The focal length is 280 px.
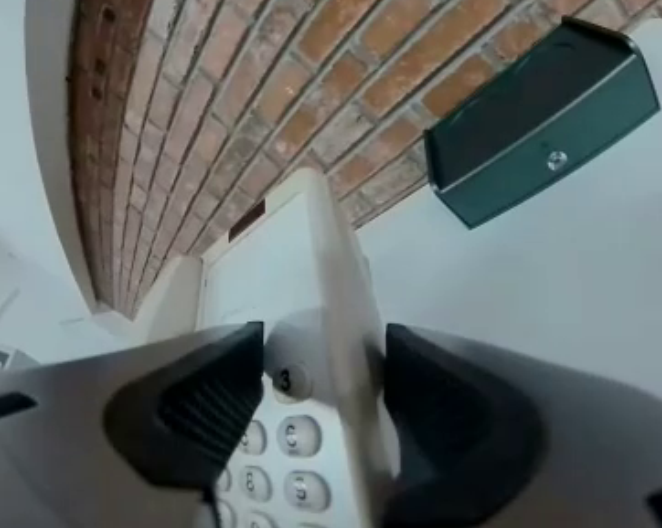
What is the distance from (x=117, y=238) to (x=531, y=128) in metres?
1.254

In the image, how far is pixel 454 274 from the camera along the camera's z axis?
1.046 ft

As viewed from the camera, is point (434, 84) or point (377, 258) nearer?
point (434, 84)

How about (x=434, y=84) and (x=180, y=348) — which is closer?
(x=180, y=348)

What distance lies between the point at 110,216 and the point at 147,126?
0.542m

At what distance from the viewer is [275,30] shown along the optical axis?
0.281 meters

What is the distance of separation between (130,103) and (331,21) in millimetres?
450

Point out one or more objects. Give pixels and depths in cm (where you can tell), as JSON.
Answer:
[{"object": "box", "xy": [538, 148], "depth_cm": 21.2}, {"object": "keypad", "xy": [282, 474]}]

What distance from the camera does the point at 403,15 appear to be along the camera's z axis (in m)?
0.240

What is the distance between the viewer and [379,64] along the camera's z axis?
0.298m

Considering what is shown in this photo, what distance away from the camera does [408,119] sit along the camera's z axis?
35.4 cm

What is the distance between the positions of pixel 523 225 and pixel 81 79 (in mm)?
846

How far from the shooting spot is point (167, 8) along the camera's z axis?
0.865ft

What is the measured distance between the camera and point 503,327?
0.243m

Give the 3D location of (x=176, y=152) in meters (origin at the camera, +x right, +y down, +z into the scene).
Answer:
(-0.332, -0.223, 0.505)

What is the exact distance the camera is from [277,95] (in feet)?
1.195

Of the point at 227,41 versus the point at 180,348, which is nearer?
the point at 180,348

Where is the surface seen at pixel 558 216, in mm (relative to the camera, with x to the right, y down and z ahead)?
(224, -34, 228)
